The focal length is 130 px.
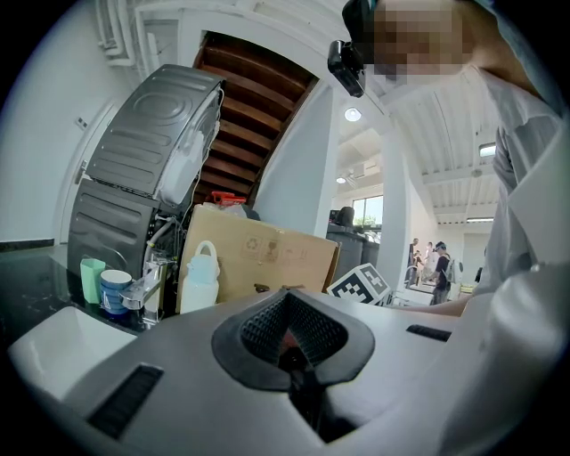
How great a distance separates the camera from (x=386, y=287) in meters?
0.193

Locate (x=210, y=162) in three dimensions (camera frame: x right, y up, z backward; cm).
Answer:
(-111.8, 93.2, -174.3)

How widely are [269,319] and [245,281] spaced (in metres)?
0.324

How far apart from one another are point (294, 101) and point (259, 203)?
1523 millimetres

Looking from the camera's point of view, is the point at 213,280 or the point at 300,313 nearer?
the point at 300,313

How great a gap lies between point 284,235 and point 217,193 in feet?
1.540

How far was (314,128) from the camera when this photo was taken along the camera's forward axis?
3.631ft

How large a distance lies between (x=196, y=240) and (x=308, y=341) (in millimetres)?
339

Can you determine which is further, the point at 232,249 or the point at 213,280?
the point at 232,249

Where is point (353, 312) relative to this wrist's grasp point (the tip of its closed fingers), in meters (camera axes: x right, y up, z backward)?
(0.034, -0.001, 0.040)

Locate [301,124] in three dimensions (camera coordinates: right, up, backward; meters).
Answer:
(0.199, 1.281, -1.463)

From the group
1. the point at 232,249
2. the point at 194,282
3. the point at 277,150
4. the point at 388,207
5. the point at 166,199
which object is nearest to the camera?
the point at 194,282

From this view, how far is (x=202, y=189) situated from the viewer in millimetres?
2059

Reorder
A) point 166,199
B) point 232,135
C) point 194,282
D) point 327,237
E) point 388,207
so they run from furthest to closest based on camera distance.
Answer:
point 232,135 > point 388,207 > point 327,237 > point 166,199 > point 194,282

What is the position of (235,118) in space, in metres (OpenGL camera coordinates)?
(-0.620, 1.314, -1.348)

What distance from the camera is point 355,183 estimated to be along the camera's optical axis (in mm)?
3024

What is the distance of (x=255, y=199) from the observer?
96.83 inches

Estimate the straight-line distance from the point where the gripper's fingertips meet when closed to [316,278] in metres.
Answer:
0.437

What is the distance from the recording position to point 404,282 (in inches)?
39.74

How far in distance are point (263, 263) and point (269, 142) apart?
1.774 metres

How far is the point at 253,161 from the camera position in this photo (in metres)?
1.814

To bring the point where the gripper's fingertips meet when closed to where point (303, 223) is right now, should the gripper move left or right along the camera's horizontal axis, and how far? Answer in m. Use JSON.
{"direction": "right", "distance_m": 0.109}

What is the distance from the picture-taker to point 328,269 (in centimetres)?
53.5

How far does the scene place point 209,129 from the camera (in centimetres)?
79.4

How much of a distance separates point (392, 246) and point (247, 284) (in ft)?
4.278

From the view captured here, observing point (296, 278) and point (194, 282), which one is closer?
point (194, 282)

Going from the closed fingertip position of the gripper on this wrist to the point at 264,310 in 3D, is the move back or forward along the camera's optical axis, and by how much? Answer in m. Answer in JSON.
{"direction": "back", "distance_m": 0.031}
